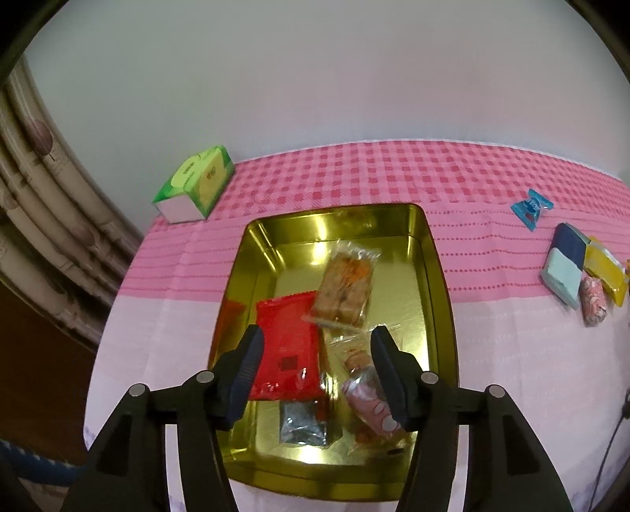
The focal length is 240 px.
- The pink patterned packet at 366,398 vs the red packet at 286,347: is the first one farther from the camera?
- no
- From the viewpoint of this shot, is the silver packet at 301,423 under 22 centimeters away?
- yes
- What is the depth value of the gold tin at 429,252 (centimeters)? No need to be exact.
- That's 19 centimeters.
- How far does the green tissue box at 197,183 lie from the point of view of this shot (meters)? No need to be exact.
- About 0.32 meters from the camera.
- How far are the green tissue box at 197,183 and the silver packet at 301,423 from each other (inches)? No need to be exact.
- It's about 13 inches.
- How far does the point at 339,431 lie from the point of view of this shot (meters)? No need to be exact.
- 0.15 meters or so.
